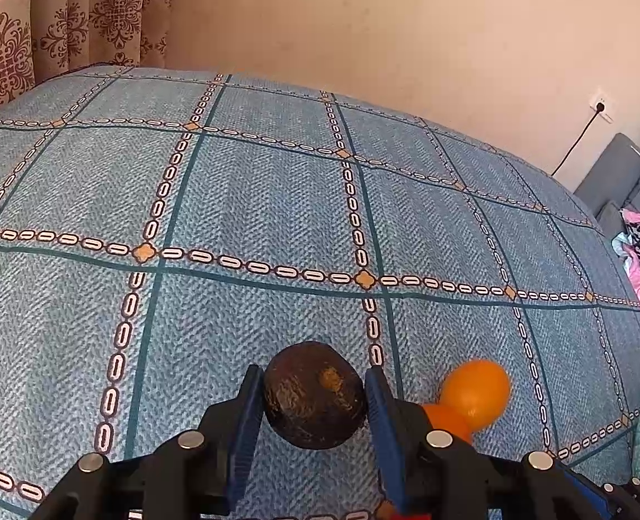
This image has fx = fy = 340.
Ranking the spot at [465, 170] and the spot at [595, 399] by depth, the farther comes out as the spot at [465, 170].
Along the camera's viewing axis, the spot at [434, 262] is 22.7 centimetres out.
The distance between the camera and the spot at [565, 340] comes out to 22.4 centimetres.
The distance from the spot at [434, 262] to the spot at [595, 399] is 18.2 centimetres.
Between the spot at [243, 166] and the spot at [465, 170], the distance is 24.9 centimetres.
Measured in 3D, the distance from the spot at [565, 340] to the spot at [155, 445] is 29.4 centimetres.
